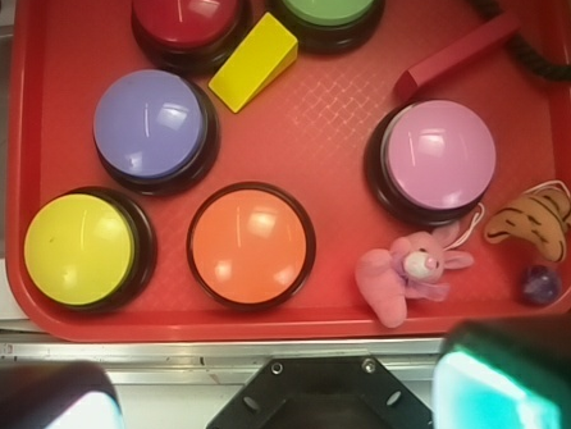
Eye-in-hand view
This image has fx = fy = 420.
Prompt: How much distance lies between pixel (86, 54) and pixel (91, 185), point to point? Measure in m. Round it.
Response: 0.10

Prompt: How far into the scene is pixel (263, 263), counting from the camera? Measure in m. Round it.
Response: 0.27

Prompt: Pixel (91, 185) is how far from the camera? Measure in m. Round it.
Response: 0.30

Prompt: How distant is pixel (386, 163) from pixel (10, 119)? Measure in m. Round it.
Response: 0.27

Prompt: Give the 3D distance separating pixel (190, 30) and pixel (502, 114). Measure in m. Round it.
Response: 0.23

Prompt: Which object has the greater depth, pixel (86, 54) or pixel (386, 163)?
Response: pixel (86, 54)

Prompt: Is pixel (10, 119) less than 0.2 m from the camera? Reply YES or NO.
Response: NO.

